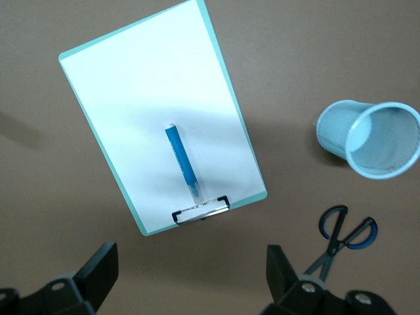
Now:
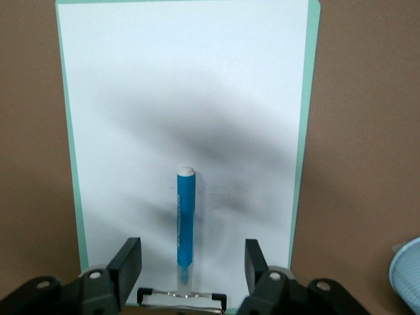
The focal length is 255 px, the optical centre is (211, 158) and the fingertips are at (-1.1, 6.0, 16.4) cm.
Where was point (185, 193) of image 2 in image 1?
[174, 138]
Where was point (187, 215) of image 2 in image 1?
[180, 151]
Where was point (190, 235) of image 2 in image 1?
[188, 163]
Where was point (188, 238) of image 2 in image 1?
[187, 165]
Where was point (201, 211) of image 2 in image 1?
[189, 147]
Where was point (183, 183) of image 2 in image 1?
[170, 133]
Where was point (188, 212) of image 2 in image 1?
[180, 149]
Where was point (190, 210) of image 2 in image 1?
[181, 148]
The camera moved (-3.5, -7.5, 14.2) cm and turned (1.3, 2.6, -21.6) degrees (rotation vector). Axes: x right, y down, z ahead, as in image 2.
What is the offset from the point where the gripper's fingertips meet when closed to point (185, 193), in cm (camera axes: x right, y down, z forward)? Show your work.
Same point in image 1: (174, 138)
Lens distortion: small
Without the rotation = (174, 138) rotated by (-1.3, -2.6, 21.6) degrees = (171, 129)
Parallax in y = 129 - 193 = -64 px
Pixels from centre = 129 - 158 = -29 px
Depth = (focal length * move down - pixels from centre * move ahead) / parallax = (255 * (-7.5) - (-29) * 14.2) / (-64) = (-1912.5 - (-411.8)) / (-64) = -1500.7 / (-64) = 23.4 cm
Right of the camera = (x - centre x) * depth / focal length = (185 - 211) * 23.4 / 255 = -2.4 cm
Down from the camera = (y - centre y) * depth / focal length = (193 - 158) * 23.4 / 255 = 3.2 cm
Offset = (right, down, depth) - fingertips = (-2.4, 3.2, 23.4) - (-1.1, 6.0, 16.4) = (-1.3, -2.8, 7.0) cm
Between the fingers? no
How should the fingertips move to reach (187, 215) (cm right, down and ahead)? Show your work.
Same point in image 1: (180, 151)
Lens distortion: small
Without the rotation = (180, 151) rotated by (-1.3, -2.6, 21.6) degrees = (172, 143)
Parallax in y = 143 - 215 = -72 px
Pixels from centre = 143 - 158 = -15 px
Depth = (focal length * move down - pixels from centre * move ahead) / parallax = (255 * (-7.5) - (-15) * 14.2) / (-72) = (-1912.5 - (-213)) / (-72) = -1699.5 / (-72) = 23.6 cm
Right of the camera = (x - centre x) * depth / focal length = (187 - 211) * 23.6 / 255 = -2.2 cm
Down from the camera = (y - centre y) * depth / focal length = (215 - 158) * 23.6 / 255 = 5.3 cm
Offset = (right, down, depth) - fingertips = (-2.2, 5.3, 23.6) - (-1.1, 6.0, 16.4) = (-1.1, -0.7, 7.2) cm
Between the fingers? no
